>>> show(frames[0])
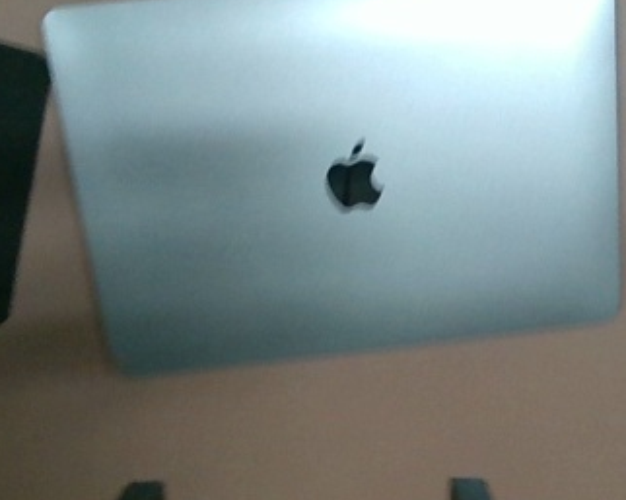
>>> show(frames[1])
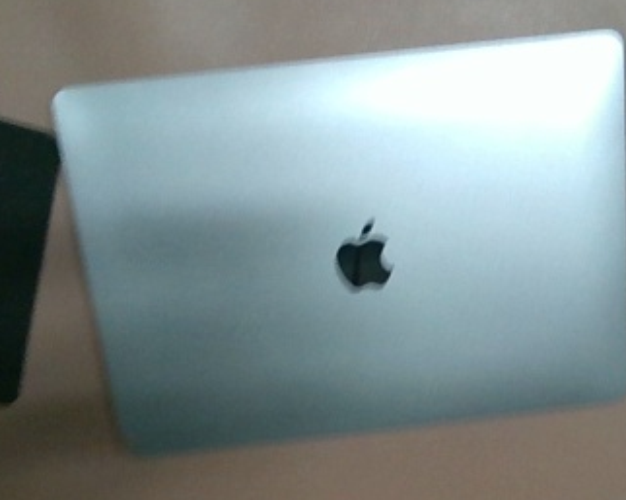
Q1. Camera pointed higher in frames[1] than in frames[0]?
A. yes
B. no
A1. A.

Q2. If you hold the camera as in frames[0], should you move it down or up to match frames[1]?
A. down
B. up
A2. B.

